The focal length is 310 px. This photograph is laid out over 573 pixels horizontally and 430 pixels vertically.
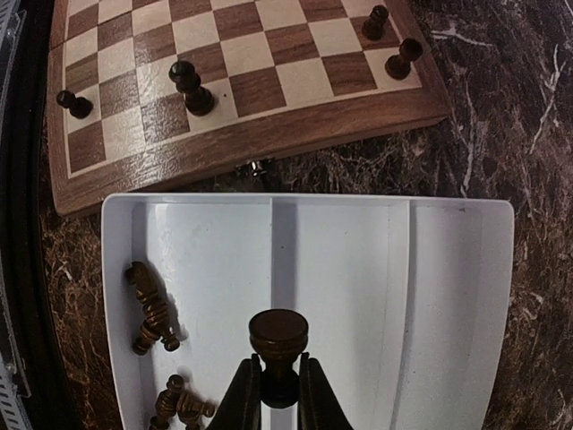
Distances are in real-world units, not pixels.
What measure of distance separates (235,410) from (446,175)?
210 millimetres

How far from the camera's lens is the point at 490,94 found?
207 mm

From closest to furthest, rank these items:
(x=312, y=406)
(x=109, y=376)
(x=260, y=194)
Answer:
(x=312, y=406), (x=260, y=194), (x=109, y=376)

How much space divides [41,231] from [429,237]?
30.0 cm

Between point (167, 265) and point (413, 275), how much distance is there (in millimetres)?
169

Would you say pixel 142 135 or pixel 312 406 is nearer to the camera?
pixel 312 406

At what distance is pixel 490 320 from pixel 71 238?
1.049ft

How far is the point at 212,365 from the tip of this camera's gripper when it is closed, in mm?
123

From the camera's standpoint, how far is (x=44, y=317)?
0.197 metres

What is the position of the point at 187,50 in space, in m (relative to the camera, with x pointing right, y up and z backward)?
(-0.061, 0.111, -0.180)

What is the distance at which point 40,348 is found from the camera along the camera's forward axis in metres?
0.195

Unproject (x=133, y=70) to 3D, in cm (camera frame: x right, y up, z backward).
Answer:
(-10.0, 10.0, -17.9)

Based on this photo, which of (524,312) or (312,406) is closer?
(312,406)

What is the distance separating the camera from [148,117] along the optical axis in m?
0.179

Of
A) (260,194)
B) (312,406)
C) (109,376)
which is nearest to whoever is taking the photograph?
(312,406)

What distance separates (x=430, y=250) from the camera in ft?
0.649

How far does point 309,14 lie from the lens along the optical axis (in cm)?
18.2

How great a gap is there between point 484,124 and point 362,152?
0.116 metres

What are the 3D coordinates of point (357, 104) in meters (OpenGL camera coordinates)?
(0.050, 0.070, -0.180)

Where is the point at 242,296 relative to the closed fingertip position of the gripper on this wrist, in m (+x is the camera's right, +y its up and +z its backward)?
(-0.024, -0.001, -0.103)

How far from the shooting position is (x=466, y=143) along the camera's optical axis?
205mm

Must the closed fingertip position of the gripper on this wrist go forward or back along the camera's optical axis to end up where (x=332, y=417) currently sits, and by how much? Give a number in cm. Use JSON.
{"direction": "back", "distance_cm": 3.3}

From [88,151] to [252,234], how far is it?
0.416ft

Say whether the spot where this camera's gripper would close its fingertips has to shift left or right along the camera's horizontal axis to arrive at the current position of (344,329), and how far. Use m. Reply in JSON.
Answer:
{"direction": "right", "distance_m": 0.044}

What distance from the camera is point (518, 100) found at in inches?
8.14

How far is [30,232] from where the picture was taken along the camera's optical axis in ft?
0.655
